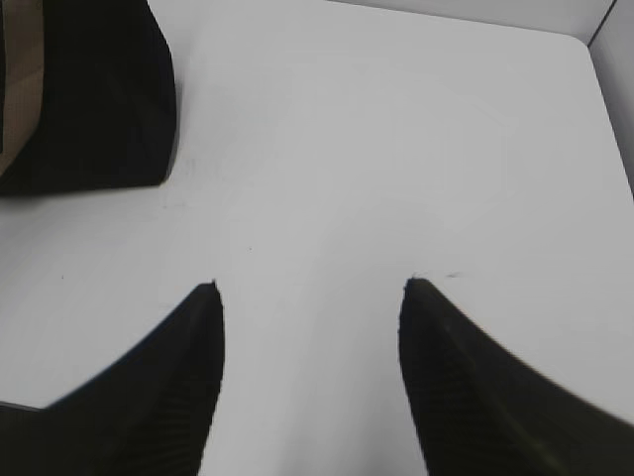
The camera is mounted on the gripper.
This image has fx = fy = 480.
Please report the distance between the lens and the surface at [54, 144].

around 39.9cm

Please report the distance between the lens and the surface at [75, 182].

around 42.5cm

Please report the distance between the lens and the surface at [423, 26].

around 61.5cm

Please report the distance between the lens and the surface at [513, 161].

around 48.2cm

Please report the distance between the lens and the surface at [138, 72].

around 40.4cm

